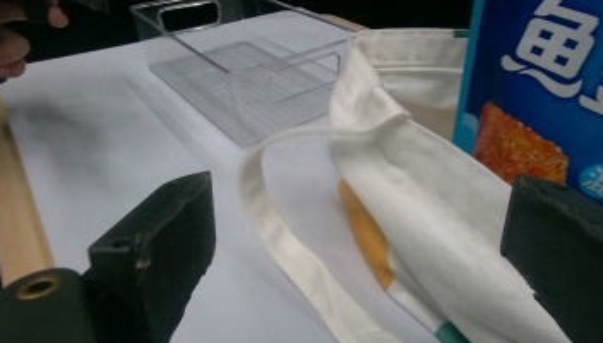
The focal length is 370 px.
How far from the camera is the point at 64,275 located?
0.06 meters

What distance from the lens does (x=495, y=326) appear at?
14.5 centimetres

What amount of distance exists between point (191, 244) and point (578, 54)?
176 mm

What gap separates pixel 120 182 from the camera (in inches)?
12.90

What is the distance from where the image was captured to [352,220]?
0.27 m

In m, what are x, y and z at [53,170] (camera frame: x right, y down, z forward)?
(-0.222, -0.001, 0.345)

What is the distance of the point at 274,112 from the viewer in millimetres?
355

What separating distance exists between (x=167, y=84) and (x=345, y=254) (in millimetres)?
338

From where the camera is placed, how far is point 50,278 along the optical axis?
0.06m

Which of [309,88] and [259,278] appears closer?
[259,278]

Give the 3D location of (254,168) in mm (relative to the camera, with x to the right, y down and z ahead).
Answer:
(-30, -2, 240)

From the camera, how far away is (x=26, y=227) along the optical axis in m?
0.29

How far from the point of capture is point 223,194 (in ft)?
1.01

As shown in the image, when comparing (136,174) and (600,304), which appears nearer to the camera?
(600,304)

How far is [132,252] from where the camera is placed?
2.44 inches

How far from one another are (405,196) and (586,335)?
0.12m

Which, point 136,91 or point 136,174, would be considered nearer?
point 136,174

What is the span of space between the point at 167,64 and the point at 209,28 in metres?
0.16

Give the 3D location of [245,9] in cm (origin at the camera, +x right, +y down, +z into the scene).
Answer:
(-8.0, -23.4, 54.6)

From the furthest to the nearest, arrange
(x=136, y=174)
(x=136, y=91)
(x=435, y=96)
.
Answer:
(x=136, y=91) → (x=136, y=174) → (x=435, y=96)

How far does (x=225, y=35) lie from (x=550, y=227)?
1.878ft

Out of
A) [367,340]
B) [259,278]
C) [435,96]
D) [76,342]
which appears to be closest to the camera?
[76,342]

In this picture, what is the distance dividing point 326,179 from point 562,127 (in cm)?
18.5
